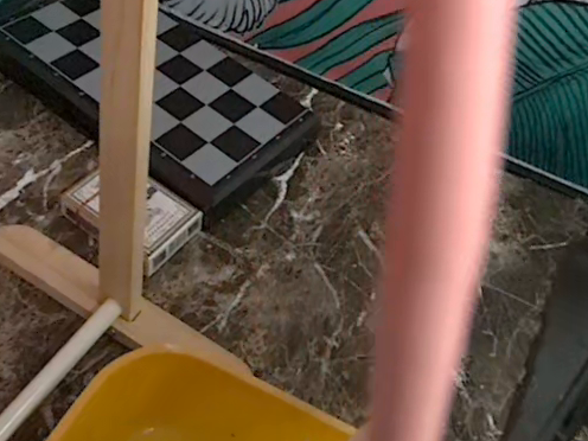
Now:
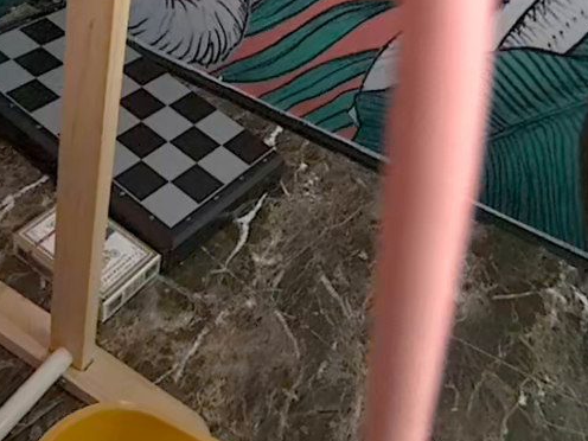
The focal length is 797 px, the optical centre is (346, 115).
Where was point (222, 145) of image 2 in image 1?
[258, 106]
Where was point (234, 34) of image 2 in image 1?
[267, 1]
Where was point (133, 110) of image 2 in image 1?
[172, 76]
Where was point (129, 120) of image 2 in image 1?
[168, 85]
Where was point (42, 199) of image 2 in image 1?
[87, 163]
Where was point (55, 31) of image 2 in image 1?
[93, 3]
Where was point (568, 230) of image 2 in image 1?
out of view
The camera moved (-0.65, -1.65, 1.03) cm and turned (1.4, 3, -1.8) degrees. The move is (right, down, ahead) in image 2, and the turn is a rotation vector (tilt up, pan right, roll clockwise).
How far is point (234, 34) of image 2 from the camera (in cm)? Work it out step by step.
Same point in image 1: (267, 1)
Lens distortion: small, but non-square pixels can throw off triangulation
Estimated depth ~ 84.7 cm
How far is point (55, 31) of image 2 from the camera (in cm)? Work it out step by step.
Same point in image 1: (93, 3)
Lens distortion: small, but non-square pixels can throw off triangulation
Estimated depth ~ 74.9 cm
